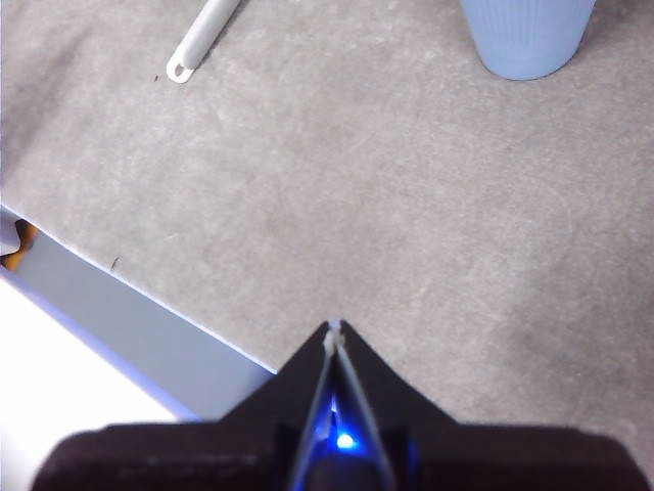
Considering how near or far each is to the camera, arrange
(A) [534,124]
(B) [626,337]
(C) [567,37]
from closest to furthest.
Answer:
(B) [626,337] < (C) [567,37] < (A) [534,124]

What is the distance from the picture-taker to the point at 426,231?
0.259 m

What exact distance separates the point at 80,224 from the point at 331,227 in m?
0.214

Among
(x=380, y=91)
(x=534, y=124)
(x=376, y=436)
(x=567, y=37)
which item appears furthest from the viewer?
(x=380, y=91)

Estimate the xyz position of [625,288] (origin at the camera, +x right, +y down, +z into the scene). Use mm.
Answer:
(136, 21, 216)

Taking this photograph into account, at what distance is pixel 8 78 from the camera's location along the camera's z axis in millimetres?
466

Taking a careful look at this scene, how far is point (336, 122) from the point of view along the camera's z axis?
0.996 ft

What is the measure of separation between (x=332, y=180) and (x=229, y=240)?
0.080m

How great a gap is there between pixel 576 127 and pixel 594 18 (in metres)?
0.069

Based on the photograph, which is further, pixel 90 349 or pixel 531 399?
pixel 90 349

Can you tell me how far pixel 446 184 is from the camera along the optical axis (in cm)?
26.3

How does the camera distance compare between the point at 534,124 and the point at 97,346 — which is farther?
the point at 97,346

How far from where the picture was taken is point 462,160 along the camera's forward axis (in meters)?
0.264

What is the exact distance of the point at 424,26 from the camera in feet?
0.987

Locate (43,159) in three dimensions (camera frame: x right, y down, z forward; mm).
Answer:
(-256, -75, 406)

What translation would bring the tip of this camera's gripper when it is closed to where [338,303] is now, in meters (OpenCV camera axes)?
(0.002, 0.008, 0.132)

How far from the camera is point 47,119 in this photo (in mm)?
420

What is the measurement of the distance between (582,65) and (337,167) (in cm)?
14.9

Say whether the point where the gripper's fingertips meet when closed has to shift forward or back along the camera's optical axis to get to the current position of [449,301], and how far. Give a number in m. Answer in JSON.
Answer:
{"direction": "forward", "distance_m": 0.110}

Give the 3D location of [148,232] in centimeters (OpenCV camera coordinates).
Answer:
(-13.5, -0.8, 33.5)

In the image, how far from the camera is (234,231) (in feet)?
1.010

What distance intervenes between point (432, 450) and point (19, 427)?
383mm

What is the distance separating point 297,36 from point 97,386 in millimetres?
284

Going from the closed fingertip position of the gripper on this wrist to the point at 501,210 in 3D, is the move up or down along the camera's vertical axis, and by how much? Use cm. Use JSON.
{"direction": "up", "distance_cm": 4.4}

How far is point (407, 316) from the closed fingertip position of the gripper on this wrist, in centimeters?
12.3

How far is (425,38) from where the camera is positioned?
0.297 metres
